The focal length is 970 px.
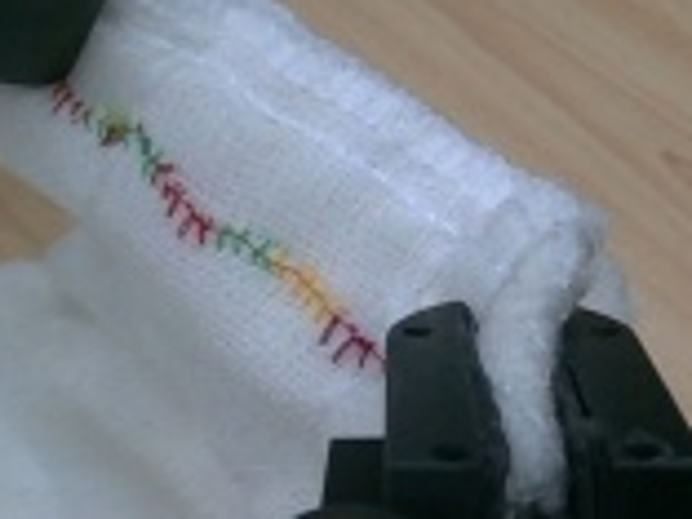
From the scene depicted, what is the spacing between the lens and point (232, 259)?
0.371 ft

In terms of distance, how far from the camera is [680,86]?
25.6 centimetres

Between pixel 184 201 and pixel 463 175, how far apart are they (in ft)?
0.11

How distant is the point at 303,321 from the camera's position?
106 mm

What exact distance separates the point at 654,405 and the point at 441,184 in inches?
1.44

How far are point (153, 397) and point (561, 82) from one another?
13.9 centimetres

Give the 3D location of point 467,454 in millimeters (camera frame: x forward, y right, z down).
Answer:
(73, 9, 15)

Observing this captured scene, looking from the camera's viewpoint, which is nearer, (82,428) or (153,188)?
(153,188)

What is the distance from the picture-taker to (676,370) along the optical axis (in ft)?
0.66

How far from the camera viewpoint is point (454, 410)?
0.08 metres

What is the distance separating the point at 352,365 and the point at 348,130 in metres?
0.03

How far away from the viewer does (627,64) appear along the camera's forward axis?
261 millimetres

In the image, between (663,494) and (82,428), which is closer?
(663,494)

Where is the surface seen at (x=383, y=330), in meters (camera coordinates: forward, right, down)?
(0.102, 0.004, 0.008)

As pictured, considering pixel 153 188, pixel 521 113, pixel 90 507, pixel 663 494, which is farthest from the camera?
pixel 521 113

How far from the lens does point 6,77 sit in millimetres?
123

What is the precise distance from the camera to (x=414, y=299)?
0.332 feet

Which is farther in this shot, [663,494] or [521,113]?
[521,113]

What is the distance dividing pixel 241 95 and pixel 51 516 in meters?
0.10

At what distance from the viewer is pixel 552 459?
85 millimetres

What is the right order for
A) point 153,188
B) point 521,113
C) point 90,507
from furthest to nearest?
point 521,113, point 90,507, point 153,188

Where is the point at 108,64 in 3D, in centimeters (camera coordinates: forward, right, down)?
(12.4, -2.9, -2.4)
